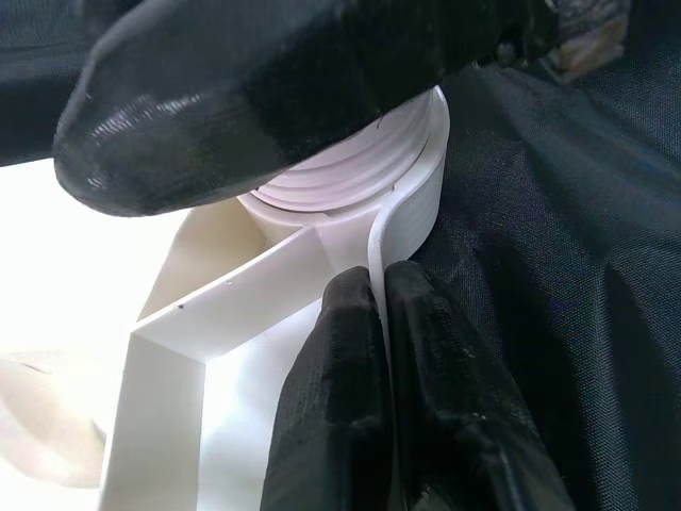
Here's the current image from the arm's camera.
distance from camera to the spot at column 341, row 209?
I'd say 10.1 cm.
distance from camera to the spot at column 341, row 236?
I'd say 10.7 cm.
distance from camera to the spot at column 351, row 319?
I'd say 7.1 cm.
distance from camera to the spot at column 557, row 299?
I'd say 11.3 cm.
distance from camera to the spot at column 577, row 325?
I'd say 10.9 cm.
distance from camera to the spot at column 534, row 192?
I'd say 13.0 cm.
